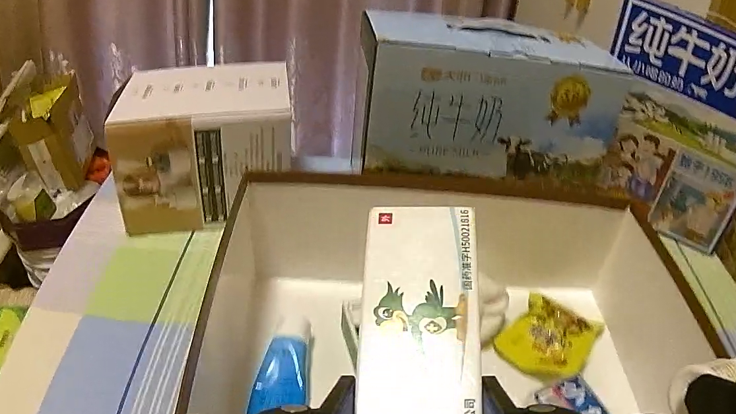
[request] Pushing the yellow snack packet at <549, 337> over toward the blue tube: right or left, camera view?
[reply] Left
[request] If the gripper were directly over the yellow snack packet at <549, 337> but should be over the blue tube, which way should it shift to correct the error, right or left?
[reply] Left
